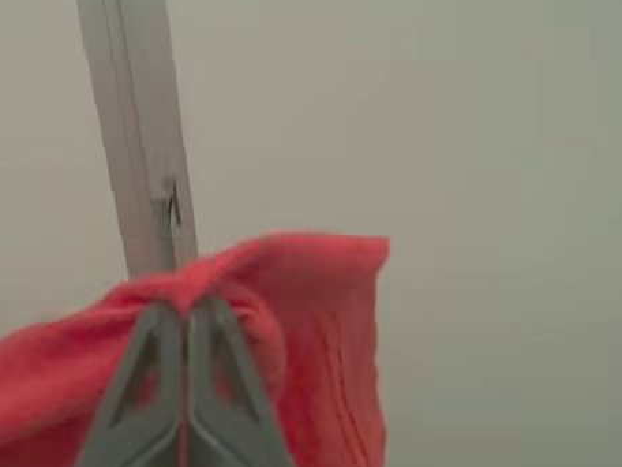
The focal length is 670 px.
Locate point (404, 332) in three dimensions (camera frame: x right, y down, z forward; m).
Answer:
(0.062, 0.069, 0.492)

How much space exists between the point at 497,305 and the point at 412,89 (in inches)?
6.10

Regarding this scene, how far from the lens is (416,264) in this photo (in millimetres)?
474

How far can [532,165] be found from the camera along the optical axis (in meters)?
0.444

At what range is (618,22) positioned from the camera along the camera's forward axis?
41.2cm

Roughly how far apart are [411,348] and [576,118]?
0.596ft

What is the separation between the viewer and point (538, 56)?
1.382 ft

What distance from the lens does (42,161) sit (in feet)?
1.594

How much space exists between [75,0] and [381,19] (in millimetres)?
203

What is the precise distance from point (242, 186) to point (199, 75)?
0.080m

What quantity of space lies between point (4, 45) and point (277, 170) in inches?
8.54

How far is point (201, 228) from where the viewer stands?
1.584ft

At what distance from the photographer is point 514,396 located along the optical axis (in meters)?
0.501

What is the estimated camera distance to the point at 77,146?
1.573ft

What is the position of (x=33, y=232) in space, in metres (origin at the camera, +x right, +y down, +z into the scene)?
(-0.222, -0.002, 0.507)

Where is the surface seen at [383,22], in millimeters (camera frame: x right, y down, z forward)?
(40, -126, 422)

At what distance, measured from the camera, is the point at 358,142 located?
448 mm

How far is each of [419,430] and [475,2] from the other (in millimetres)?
298
